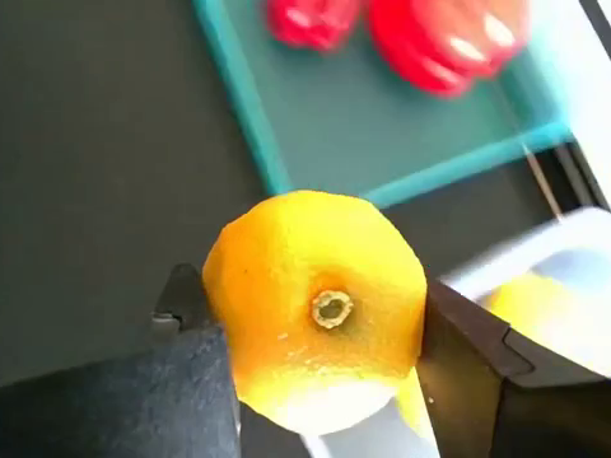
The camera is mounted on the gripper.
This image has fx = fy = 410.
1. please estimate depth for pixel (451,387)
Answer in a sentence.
The range from the camera to pixel (451,387) is 8 centimeters.
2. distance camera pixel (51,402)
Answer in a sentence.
Along the camera's viewing axis, pixel (51,402) is 4 centimeters out.
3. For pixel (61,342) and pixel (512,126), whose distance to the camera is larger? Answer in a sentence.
Out of pixel (61,342) and pixel (512,126), the one further from the camera is pixel (512,126).
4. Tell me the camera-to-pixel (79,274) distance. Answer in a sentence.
Pixel (79,274) lies at roughly 22 centimeters from the camera.
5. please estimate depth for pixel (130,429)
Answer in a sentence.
The estimated depth of pixel (130,429) from the camera is 5 centimeters.
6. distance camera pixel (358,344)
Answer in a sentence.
The estimated depth of pixel (358,344) from the camera is 8 centimeters.
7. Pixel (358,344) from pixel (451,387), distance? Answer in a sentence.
The straight-line distance between pixel (358,344) and pixel (451,387) is 2 centimeters.
